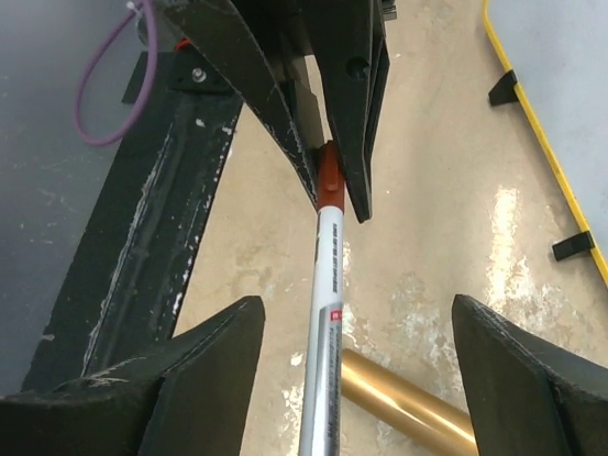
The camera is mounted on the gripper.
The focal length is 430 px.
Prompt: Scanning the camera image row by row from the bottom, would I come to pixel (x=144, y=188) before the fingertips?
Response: no

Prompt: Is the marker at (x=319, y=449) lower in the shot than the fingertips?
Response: yes

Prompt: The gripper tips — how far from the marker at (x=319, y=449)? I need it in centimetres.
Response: 5.2

